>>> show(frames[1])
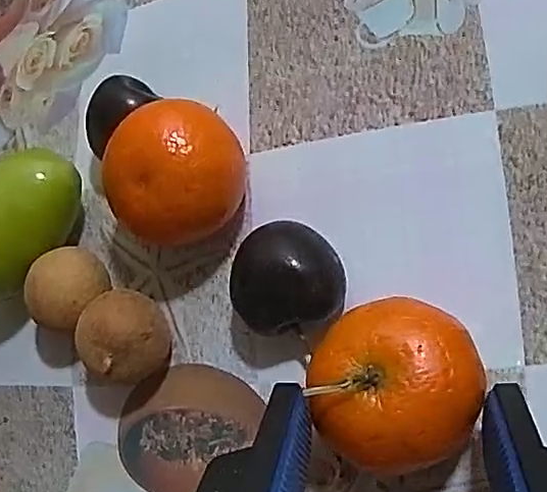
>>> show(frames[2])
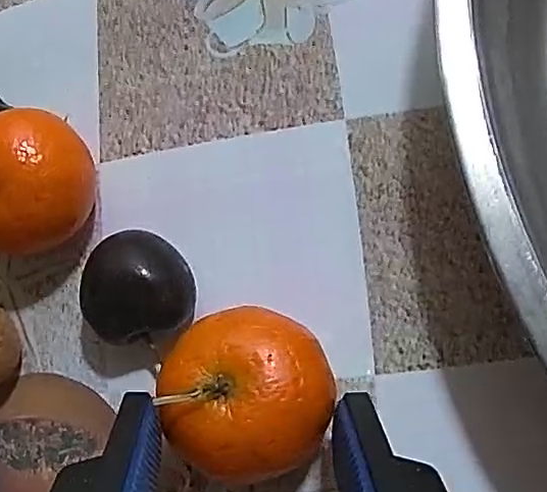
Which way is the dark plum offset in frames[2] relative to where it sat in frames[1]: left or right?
left
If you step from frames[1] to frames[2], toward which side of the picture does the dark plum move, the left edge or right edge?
left edge
